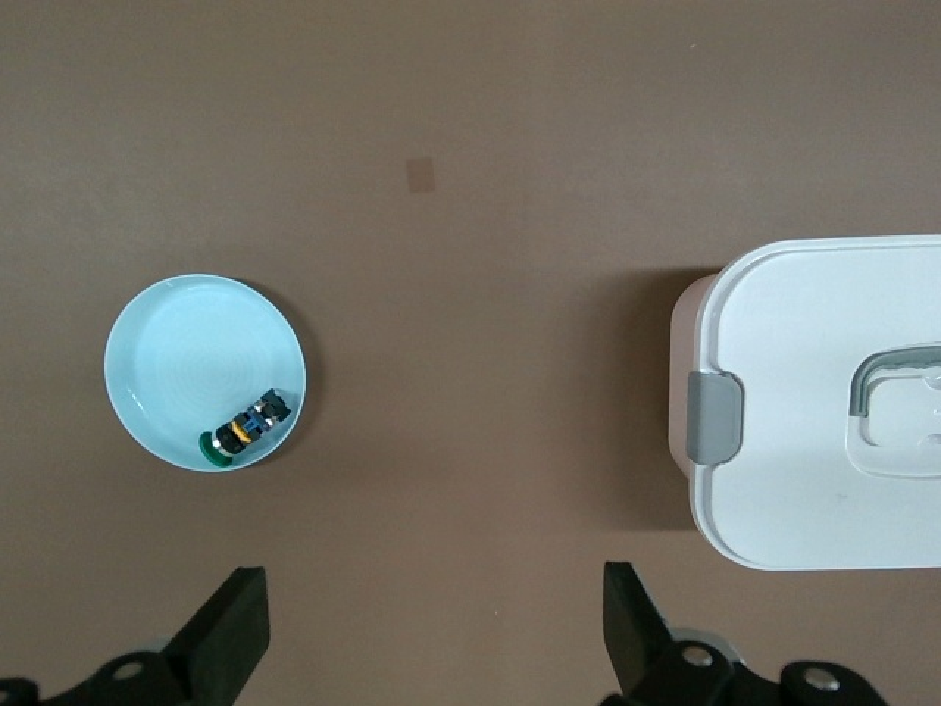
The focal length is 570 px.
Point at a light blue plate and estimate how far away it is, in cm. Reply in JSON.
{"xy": [197, 346], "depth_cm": 53.0}
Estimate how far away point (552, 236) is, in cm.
52.2
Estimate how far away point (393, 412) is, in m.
0.545
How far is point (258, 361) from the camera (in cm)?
53.3
